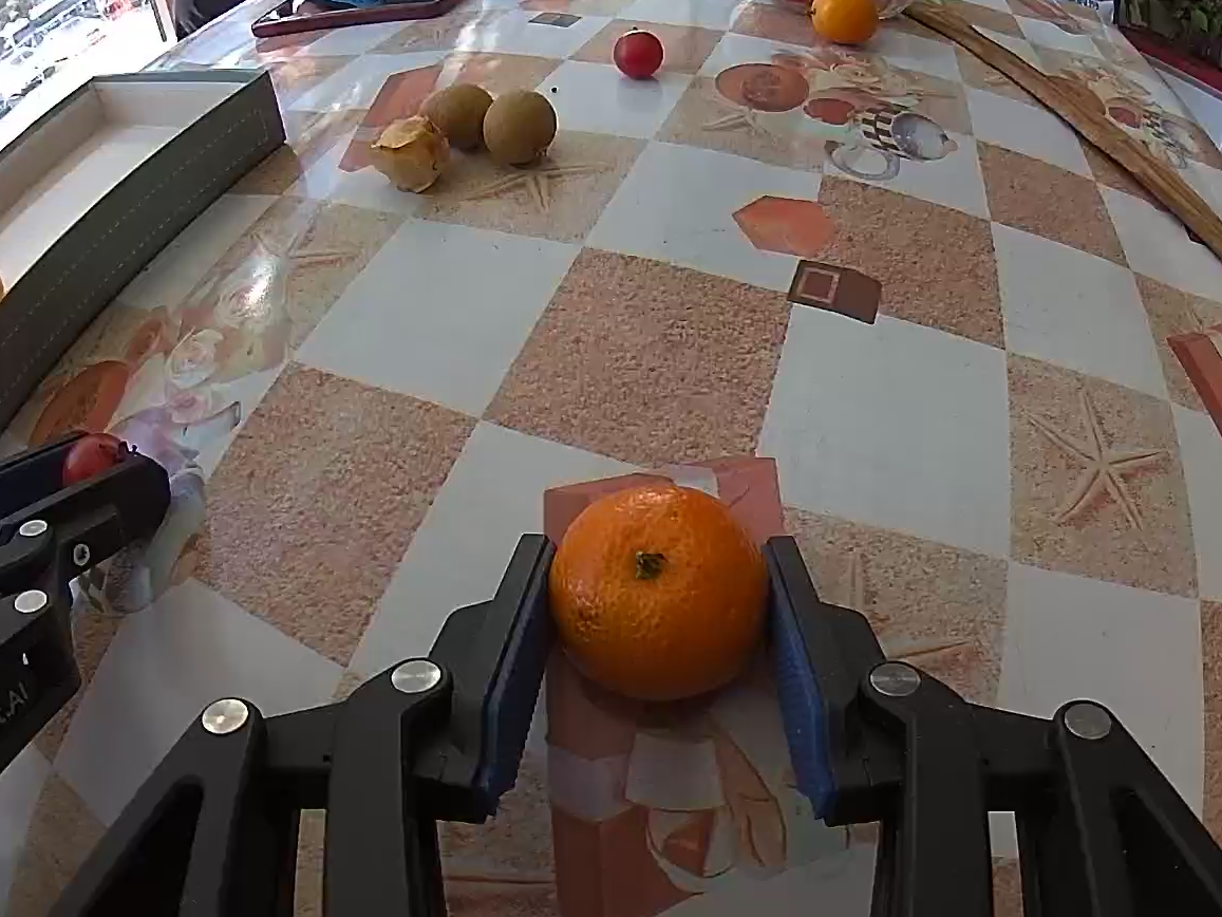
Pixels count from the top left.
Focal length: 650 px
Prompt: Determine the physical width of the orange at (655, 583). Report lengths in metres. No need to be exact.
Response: 0.03 metres

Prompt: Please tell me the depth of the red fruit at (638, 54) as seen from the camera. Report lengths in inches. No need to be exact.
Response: 10 inches

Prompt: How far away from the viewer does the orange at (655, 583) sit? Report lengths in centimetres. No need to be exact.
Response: 9 centimetres

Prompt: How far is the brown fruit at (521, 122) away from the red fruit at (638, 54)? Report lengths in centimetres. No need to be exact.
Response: 8 centimetres

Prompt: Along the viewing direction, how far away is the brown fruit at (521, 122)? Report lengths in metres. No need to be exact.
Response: 0.20 metres

